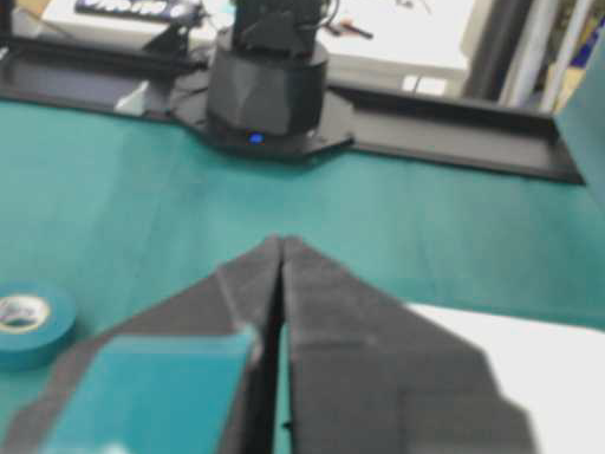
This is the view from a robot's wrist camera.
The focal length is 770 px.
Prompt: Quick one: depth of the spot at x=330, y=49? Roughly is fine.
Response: around 1267 mm

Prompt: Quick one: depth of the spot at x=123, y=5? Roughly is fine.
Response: around 1213 mm

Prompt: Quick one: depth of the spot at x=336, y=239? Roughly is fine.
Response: around 684 mm

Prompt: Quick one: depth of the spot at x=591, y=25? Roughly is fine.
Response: around 3241 mm

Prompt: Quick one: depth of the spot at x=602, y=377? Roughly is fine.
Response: around 555 mm

